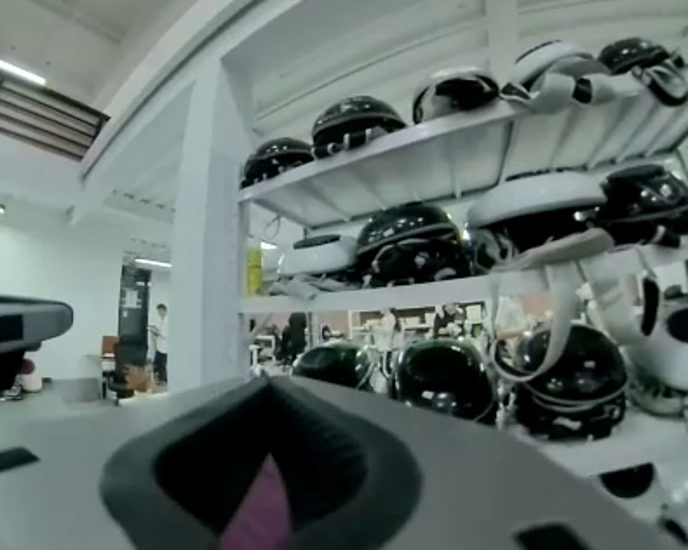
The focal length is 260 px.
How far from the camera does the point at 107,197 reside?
78.07 inches

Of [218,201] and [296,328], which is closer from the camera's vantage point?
[218,201]

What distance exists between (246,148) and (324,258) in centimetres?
69.7

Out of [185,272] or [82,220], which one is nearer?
[185,272]

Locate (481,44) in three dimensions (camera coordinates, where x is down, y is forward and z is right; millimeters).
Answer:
(-1401, 1300, 979)

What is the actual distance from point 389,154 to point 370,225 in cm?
21.7

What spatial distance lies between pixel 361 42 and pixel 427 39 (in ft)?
1.359

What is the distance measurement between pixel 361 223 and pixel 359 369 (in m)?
0.699

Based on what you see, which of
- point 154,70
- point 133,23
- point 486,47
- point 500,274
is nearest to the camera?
point 500,274

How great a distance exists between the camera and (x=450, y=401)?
66.8 centimetres

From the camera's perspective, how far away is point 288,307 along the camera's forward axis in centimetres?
77.7

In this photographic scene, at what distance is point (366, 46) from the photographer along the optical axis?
127.6 cm

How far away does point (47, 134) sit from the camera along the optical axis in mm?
1549

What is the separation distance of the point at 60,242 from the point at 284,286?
13.322 feet

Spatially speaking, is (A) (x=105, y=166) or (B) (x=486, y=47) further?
(A) (x=105, y=166)

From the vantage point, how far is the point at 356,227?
1.355 meters

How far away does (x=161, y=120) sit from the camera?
1.237 m

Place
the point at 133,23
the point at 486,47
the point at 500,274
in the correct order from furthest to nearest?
1. the point at 133,23
2. the point at 486,47
3. the point at 500,274

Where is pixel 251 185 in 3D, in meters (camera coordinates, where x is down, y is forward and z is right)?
(-0.336, 0.902, -0.337)

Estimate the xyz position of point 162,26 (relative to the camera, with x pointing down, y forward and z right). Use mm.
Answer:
(-3467, 2108, -2298)

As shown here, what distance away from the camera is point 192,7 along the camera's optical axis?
1.936 metres

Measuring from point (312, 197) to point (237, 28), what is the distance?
1009 millimetres

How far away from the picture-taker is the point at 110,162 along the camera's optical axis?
4.907 feet
